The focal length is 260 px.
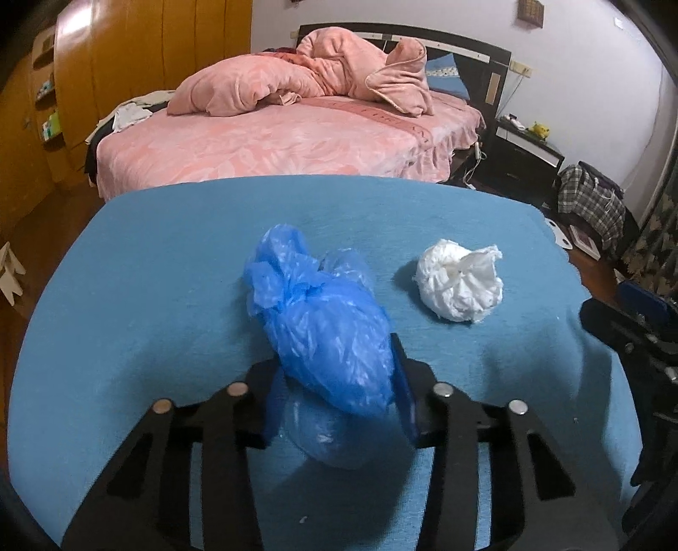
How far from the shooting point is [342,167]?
1.405 ft

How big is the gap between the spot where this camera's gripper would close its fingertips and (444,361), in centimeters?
6.2

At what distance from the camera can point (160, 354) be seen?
0.122 meters

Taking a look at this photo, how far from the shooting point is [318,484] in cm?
8.9

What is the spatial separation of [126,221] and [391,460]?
311mm

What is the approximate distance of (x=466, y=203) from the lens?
0.844 ft

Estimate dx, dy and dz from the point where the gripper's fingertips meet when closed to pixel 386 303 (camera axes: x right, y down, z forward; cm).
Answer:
(2.9, -2.0, 3.1)

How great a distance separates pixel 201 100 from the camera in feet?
2.016

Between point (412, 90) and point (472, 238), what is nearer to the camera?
point (472, 238)

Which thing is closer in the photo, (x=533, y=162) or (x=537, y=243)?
(x=537, y=243)

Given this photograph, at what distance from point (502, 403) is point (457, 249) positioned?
0.319ft

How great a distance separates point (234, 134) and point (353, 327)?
0.577 m

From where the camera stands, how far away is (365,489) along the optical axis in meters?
0.089

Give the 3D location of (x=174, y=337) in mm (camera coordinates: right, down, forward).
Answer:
(-100, 35, 131)

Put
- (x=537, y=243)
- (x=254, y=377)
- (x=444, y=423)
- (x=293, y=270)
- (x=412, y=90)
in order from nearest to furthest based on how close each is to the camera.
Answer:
(x=444, y=423)
(x=254, y=377)
(x=293, y=270)
(x=537, y=243)
(x=412, y=90)

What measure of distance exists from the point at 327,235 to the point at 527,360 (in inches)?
6.86

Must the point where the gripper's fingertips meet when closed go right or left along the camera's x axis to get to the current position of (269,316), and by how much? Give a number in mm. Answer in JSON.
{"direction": "left", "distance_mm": 27}

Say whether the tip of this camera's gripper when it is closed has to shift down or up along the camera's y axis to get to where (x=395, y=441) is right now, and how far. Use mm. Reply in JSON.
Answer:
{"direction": "down", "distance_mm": 43}

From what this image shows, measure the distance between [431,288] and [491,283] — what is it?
3.7cm

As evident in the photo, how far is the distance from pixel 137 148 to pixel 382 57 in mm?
924

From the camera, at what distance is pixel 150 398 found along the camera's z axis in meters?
0.103

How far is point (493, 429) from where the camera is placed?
2.37 inches

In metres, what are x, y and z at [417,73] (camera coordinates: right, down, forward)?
(0.280, -0.743, 0.697)

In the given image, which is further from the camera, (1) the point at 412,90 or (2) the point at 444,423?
(1) the point at 412,90

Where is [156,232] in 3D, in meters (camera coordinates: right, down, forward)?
(-0.168, -0.042, 0.192)

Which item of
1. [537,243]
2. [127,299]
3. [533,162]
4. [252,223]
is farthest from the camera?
[533,162]

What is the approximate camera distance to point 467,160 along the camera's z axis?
1.282m
